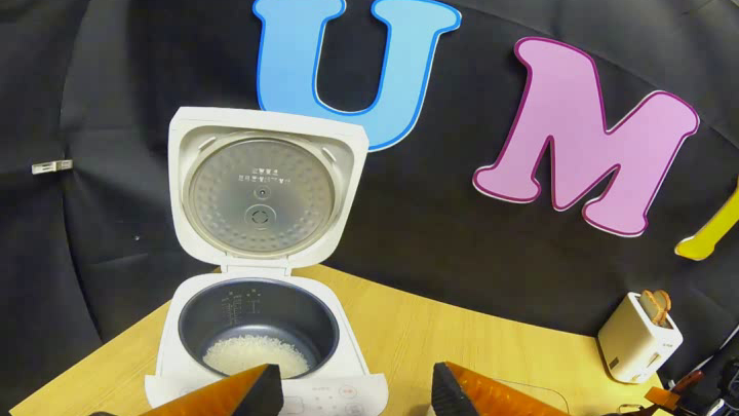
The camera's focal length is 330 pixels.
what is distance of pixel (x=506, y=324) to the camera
Around 677 mm.
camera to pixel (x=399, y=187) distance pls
Around 564 mm.
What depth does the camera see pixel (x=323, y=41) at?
Around 459 mm.
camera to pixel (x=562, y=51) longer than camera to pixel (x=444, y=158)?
No.
